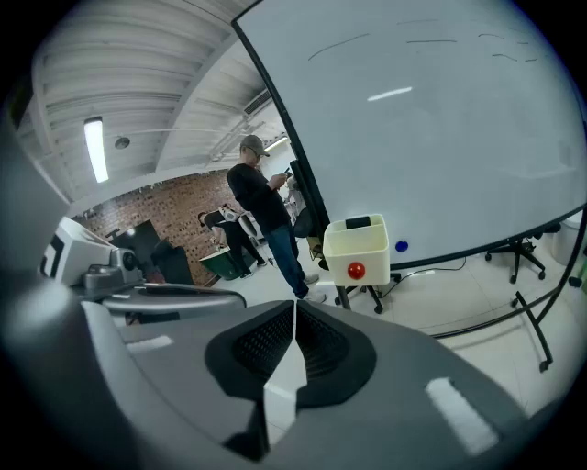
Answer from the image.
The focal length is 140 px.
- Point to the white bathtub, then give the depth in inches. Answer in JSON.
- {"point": null, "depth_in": null}
- how far the blue magnet at (x=401, y=246) from the point at (x=336, y=210)
Report lengths in inches. Answer in JSON.
- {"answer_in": 6.9}
